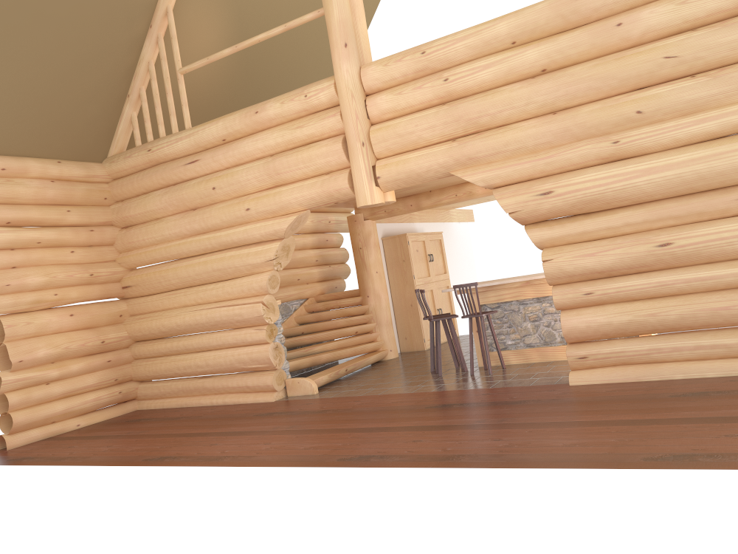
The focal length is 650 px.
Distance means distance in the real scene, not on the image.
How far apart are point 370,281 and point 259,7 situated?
566cm

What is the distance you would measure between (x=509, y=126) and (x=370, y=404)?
3.90 metres

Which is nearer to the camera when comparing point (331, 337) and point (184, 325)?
point (184, 325)

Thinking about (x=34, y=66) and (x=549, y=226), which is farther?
(x=34, y=66)

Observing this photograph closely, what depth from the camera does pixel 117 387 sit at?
11.2m

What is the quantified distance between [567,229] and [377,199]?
2.54 m

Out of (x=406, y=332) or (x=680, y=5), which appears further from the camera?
(x=406, y=332)

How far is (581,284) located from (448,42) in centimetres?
341

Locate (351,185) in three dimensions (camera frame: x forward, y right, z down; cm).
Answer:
(909, -24, -128)

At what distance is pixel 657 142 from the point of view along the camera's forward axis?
711cm

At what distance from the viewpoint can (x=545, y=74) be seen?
7756 mm

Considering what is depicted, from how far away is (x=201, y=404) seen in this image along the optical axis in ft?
35.1

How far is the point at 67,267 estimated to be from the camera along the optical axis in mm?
10688

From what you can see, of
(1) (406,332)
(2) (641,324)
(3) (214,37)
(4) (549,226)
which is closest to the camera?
(2) (641,324)

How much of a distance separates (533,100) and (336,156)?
110 inches

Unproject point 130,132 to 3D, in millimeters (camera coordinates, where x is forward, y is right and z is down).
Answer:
(11504, -4202, -2539)

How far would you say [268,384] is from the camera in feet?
32.8

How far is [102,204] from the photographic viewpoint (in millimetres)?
11456

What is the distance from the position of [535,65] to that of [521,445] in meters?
4.54

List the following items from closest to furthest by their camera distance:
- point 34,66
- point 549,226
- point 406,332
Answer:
point 549,226 → point 34,66 → point 406,332

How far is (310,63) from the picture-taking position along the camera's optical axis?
14578 millimetres

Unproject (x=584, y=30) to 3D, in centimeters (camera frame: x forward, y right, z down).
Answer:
(745, 244, -279)

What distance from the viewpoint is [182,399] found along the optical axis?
36.0 ft
